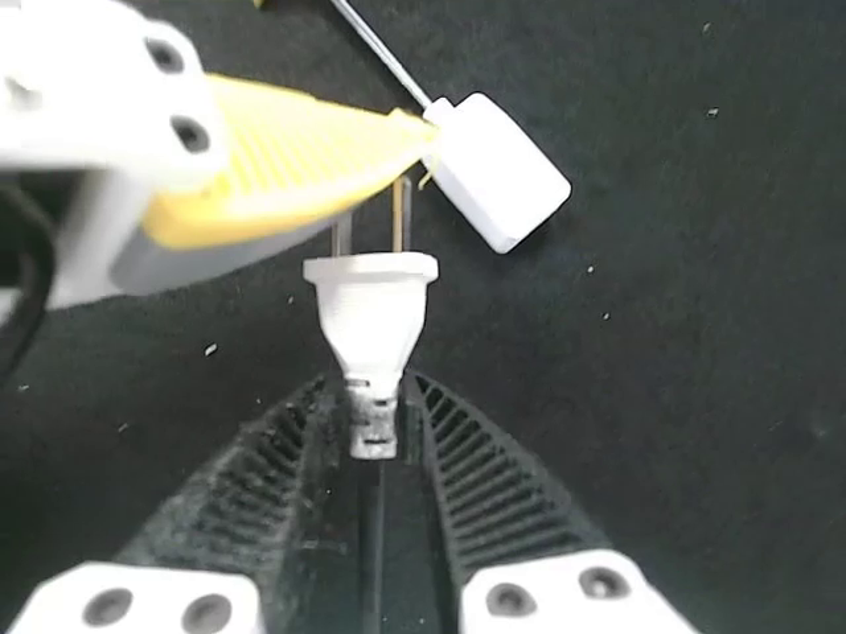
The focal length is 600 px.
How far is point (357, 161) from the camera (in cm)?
10.6
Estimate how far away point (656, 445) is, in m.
0.220
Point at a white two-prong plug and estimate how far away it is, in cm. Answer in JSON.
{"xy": [372, 308], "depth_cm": 11.7}
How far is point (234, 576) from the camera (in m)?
0.077
